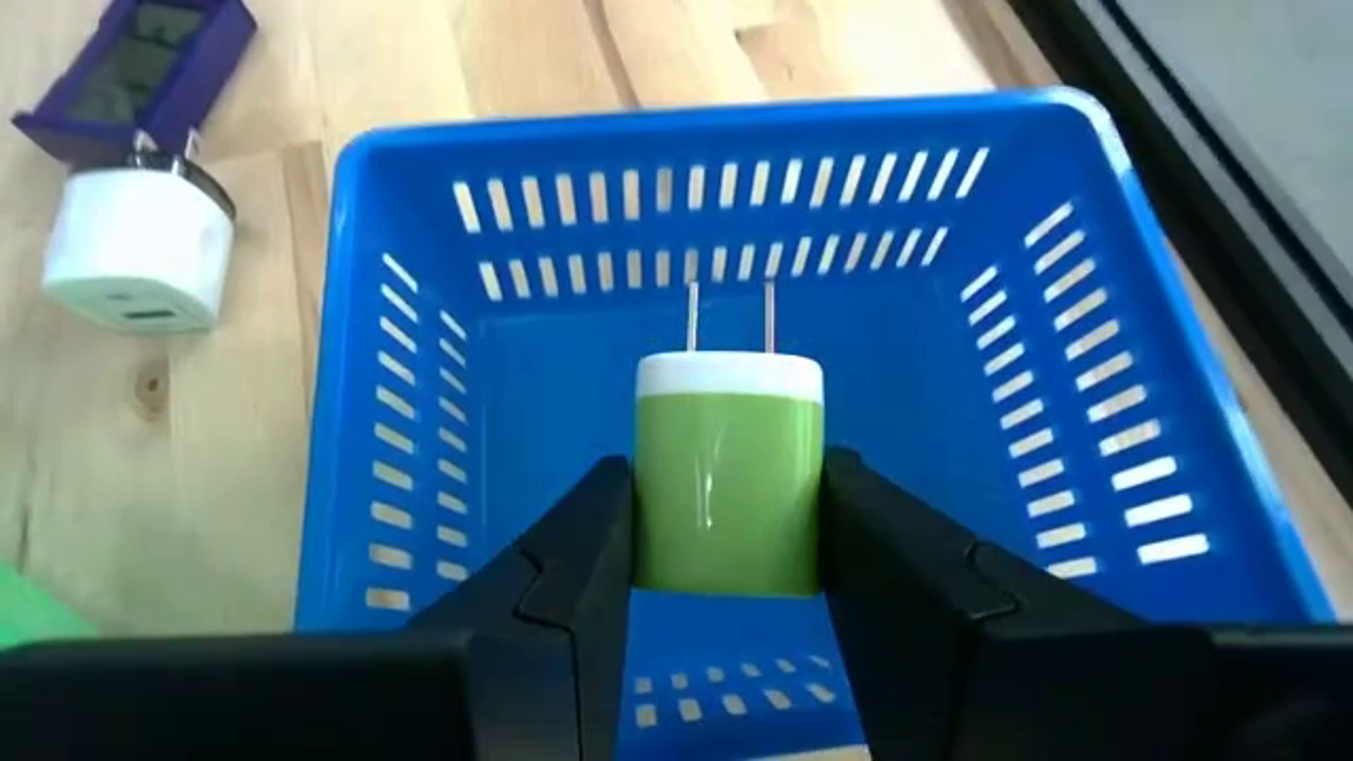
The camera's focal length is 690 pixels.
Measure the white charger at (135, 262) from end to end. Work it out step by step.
Actual span ≈ 4.4 cm
Endpoints: (123, 327), (158, 153)
Span in pixels = √((158 - 123)² + (327 - 153)²) = 177 px
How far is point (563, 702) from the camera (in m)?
0.060
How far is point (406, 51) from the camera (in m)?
0.216
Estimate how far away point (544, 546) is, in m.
0.075
